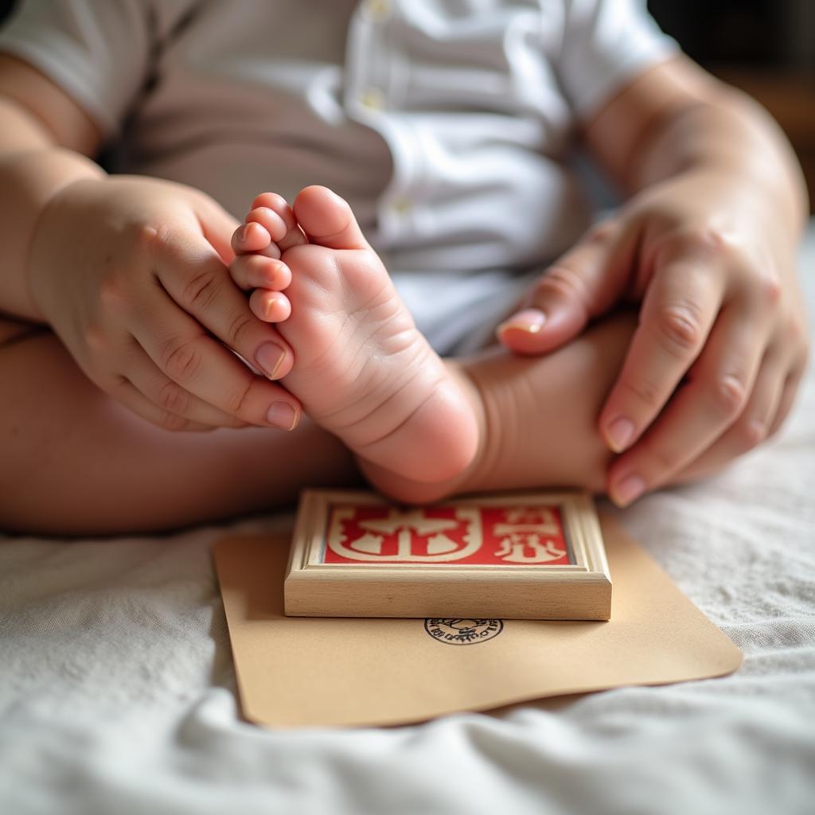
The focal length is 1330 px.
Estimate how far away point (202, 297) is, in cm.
40.7
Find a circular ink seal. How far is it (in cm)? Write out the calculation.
Position in the image: (462, 630)
Edge pixels: (425, 629), (502, 630)
Size in the image = sqrt((502 - 425)**2 + (630 - 629)**2) = 77 px
True size ~ 2.4 cm
Distance from the camera = focal length * true size / size in the image = 1330 * 2.4 / 77 = 41.5 cm
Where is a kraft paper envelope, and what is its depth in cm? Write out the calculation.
Position in the image: (450, 647)
Edge pixels: (235, 651), (732, 643)
Size in the image = sqrt((732 - 235)**2 + (651 - 643)**2) = 497 px
True size ~ 14.7 cm
Distance from the camera = focal length * true size / size in the image = 1330 * 14.7 / 497 = 39.3 cm
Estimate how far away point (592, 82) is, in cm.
61.0
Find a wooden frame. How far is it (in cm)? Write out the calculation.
Position in the image: (447, 556)
Edge pixels: (291, 556), (606, 562)
Size in the image = sqrt((606 - 291)**2 + (562 - 556)**2) = 315 px
True size ~ 10.1 cm
Distance from the camera = focal length * true size / size in the image = 1330 * 10.1 / 315 = 42.6 cm
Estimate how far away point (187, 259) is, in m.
0.410
